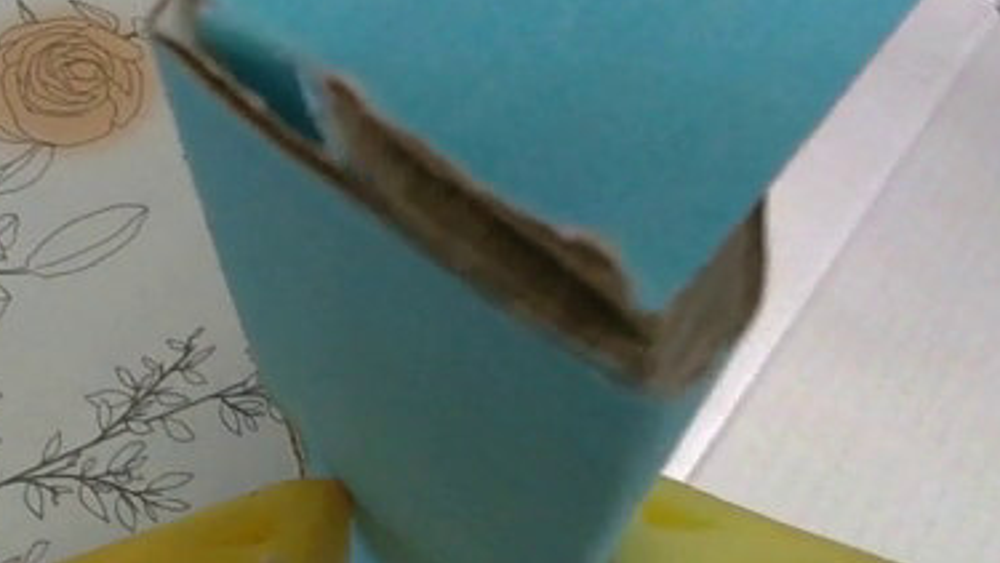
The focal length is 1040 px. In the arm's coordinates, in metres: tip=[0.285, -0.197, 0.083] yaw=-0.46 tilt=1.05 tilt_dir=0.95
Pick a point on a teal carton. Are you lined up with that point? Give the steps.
Teal carton: pixel (497, 84)
Where the gripper would land if lowered straight down: (458, 520)
Error right in the picture ≈ -0.013 m (measured parallel to the ground, though from here the point appears right of the landing spot)
Error up in the picture ≈ 0.009 m
Picture right, in the arm's axes = (cos(yaw), sin(yaw)) = (cos(-0.46), sin(-0.46)) = (0.896, -0.444)
Picture up, in the arm's axes = (-sin(yaw), cos(yaw)) = (0.444, 0.896)
Move = error right · picture right + error up · picture up = -0.013 · (0.896, -0.444) + 0.009 · (0.444, 0.896) = (-0.008, 0.014) m
New position = tip + move = (0.285, -0.197) + (-0.008, 0.014) = (0.277, -0.183) m
Distance to move = √((-0.008)² + 0.014²) = 0.016 m
Lined up (within 0.02 m)? 0.016 < 0.02, so yes
